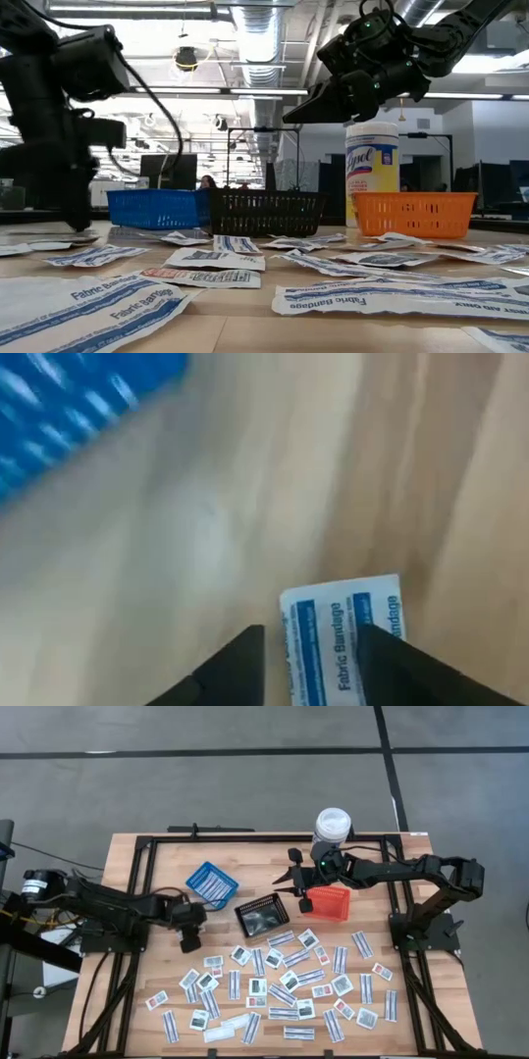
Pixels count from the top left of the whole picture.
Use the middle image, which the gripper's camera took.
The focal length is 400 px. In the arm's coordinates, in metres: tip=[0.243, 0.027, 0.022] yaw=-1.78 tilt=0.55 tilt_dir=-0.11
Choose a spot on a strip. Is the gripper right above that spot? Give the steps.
Strip: at (339, 673)
Where the gripper would land: (314, 645)
Gap right in the picture ≈ 0.008 m
Gap up in the picture ≈ -0.008 m
Picture right, in the arm's axes = (cos(yaw), sin(yaw)) = (cos(-1.78), sin(-1.78)) = (-0.208, -0.978)
Picture up, in the arm's axes = (-sin(yaw), cos(yaw)) = (0.978, -0.208)
Move = gap right × picture right + gap up × picture up = 0.008 × (-0.208, -0.978) + (-0.008) × (0.978, -0.208) = (-0.009, -0.006) m
Goal = tip + move = (0.243, 0.027) + (-0.009, -0.006) = (0.234, 0.021) m
Distance to move = √((-0.009)² + (-0.006)²) = 0.011 m
Lined up (within 0.02 m)? 0.011 < 0.02, so yes
